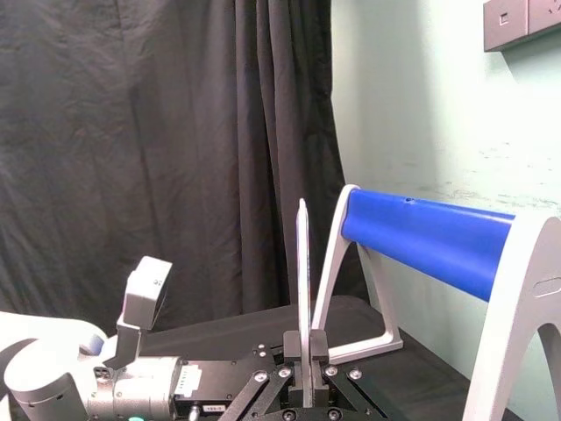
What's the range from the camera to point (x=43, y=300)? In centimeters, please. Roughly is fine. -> It's roughly 125 centimeters from the lens.
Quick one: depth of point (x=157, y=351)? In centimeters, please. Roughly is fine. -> Looks like 62 centimeters.
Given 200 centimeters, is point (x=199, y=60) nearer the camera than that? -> Yes
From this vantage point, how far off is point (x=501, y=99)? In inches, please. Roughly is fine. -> 26 inches from the camera.
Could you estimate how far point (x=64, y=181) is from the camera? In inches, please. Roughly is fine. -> Looks like 47 inches.
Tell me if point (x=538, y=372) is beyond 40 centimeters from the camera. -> Yes
